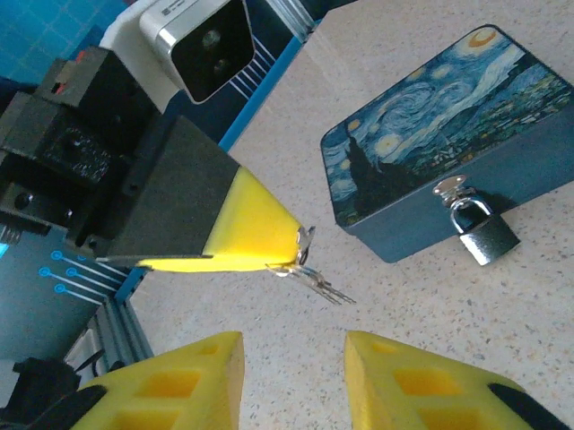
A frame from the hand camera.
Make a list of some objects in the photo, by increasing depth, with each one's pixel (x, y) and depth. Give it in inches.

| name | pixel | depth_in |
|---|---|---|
| silver depth camera | [202, 45] | 6.1 |
| blue painted metal box | [485, 110] | 9.5 |
| silver padlock | [492, 238] | 9.8 |

